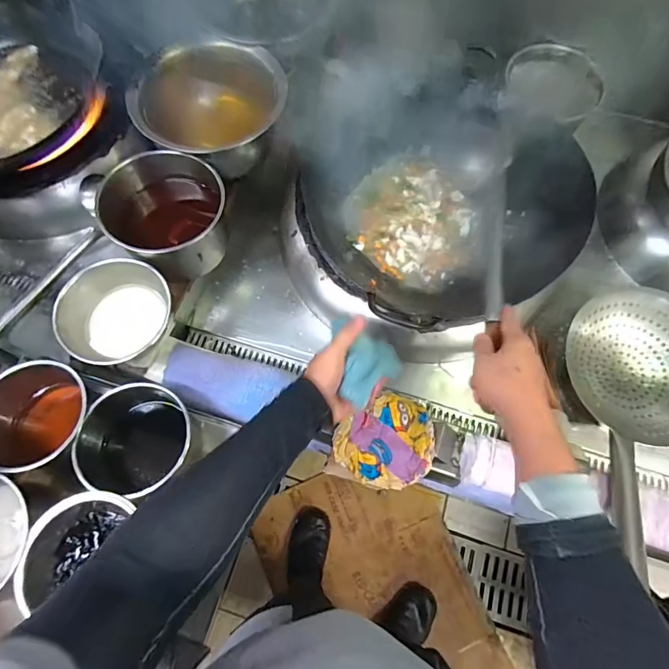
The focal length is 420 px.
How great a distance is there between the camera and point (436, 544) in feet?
4.23

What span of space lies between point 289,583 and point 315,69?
125.2 cm

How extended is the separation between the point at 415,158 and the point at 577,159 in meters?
0.26

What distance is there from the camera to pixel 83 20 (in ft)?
2.79

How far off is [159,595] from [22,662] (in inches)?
4.23

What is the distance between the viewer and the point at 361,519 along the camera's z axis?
1324 mm

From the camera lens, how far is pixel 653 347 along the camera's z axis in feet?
2.38

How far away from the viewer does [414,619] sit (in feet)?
3.90

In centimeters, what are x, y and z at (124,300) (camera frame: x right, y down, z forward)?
(-35.9, -5.8, 71.0)

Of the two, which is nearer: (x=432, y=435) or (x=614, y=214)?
(x=432, y=435)

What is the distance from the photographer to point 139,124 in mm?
709

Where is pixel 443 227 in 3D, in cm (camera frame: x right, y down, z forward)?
(18.5, -18.1, 70.5)

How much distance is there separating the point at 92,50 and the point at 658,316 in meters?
1.19

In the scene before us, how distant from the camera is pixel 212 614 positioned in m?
1.05

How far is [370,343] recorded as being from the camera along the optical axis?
1.670 ft

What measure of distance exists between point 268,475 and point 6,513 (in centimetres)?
48.1

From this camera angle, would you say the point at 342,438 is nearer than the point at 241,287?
Yes

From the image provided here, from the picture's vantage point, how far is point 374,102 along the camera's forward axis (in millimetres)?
706

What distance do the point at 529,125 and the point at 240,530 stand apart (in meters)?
0.73

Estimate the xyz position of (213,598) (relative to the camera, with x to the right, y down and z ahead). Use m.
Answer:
(-0.309, 0.673, 1.062)

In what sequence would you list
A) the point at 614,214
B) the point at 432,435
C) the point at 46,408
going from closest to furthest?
the point at 432,435, the point at 46,408, the point at 614,214

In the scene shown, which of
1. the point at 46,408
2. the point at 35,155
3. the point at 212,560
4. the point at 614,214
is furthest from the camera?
the point at 614,214

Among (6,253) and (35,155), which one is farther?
(6,253)
